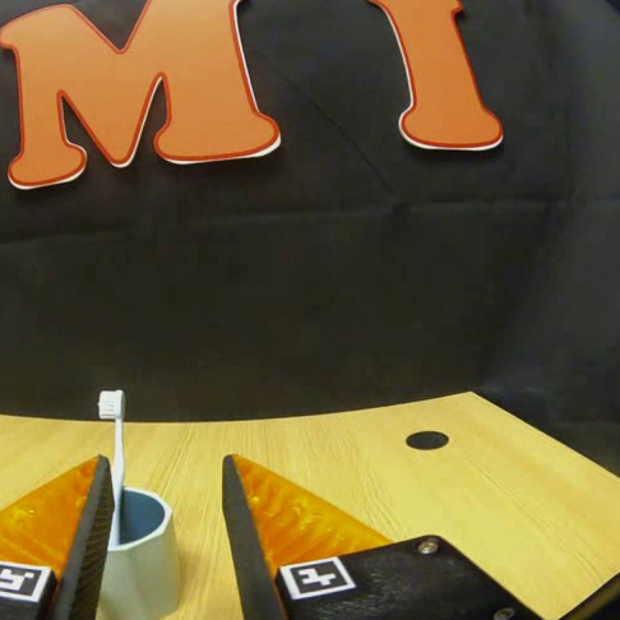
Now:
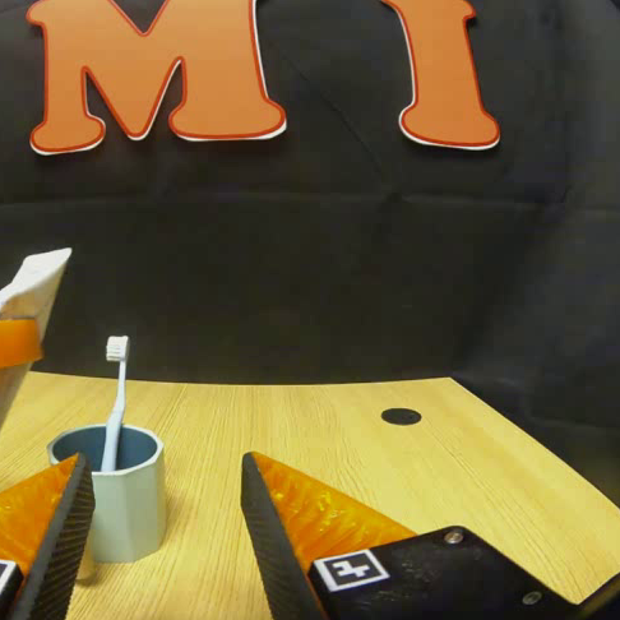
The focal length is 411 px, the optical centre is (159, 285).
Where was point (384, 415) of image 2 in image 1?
[409, 440]
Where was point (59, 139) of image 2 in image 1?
[38, 171]
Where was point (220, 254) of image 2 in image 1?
[219, 284]
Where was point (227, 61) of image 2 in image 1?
[212, 75]
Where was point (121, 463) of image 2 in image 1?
[126, 536]
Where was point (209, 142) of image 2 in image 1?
[199, 163]
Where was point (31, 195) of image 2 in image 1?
[13, 234]
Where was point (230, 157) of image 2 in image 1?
[223, 178]
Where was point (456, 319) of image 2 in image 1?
[474, 331]
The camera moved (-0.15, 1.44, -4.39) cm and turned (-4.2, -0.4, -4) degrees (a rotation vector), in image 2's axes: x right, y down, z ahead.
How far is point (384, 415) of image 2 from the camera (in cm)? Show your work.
Same point in image 1: (409, 440)
Lens distortion: too large to triangulate
Depth by eye ≈ 47.0 cm
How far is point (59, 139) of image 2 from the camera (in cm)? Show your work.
Same point in image 1: (38, 171)
Lens distortion: too large to triangulate
Depth by eye ≈ 60.7 cm
